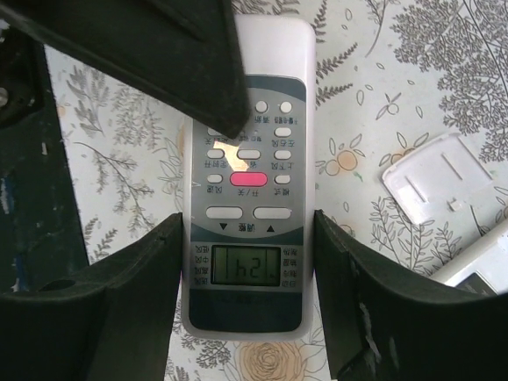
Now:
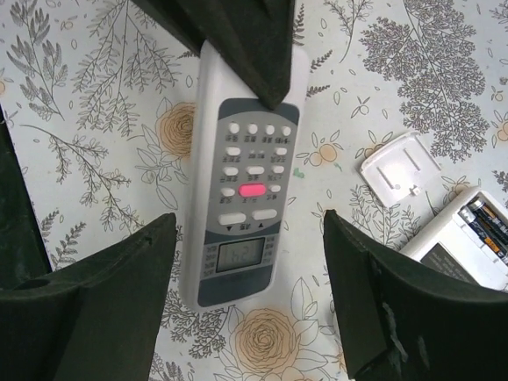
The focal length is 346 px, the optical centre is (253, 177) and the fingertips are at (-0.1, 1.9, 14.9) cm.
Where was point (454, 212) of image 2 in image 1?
[502, 233]
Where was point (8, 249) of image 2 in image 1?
[63, 249]
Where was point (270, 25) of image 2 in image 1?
[202, 48]
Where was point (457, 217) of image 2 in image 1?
[506, 241]
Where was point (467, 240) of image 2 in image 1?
out of view
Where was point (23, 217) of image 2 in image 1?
[73, 222]
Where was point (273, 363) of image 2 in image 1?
out of view
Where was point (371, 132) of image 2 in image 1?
[400, 134]
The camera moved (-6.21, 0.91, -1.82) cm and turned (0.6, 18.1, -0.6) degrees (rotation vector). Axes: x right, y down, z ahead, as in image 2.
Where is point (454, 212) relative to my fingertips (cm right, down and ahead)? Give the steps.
Same point in image 1: (502, 233)
Lens distortion: small
Corrected for the turn = (502, 233) rotated by (-0.6, -18.1, 0.6) degrees = (363, 230)
Disparity in x = 363 - 454 = -91 px
Pixels from centre = 363 - 253 = 110 px
Depth = (focal length * move right - pixels from centre * move ahead) / disparity = (346 * (-6.21) - 110 * (-1.82)) / (-91) = (-2148.66 - (-200.2)) / (-91) = -1948.46 / (-91) = 21.4 cm
Right of the camera: about 12.6 cm
Down from the camera: about 2.1 cm
From the fingertips = (right, down, depth) - fingertips = (12.6, 2.1, 21.4) - (-0.1, 1.9, 14.9) = (12.7, 0.2, 6.5) cm
Between the fingers? no
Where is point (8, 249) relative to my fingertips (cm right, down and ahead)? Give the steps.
Same point in image 1: (63, 249)
Lens distortion: small
Corrected for the turn = (63, 249) rotated by (-0.6, -18.1, 0.6) degrees = (-118, 271)
Disparity in x = -118 - 8 = -126 px
Pixels from centre = -118 - 253 = -371 px
Depth = (focal length * move right - pixels from centre * move ahead) / disparity = (346 * (-6.21) - (-371) * (-1.82)) / (-126) = (-2148.66 - 675.22) / (-126) = -2823.88 / (-126) = 22.4 cm
Right of the camera: about -16.1 cm
Down from the camera: about 4.7 cm
From the fingertips = (right, down, depth) - fingertips = (-16.1, 4.7, 22.4) - (-0.1, 1.9, 14.9) = (-16.0, 2.8, 7.5) cm
Between the fingers? no
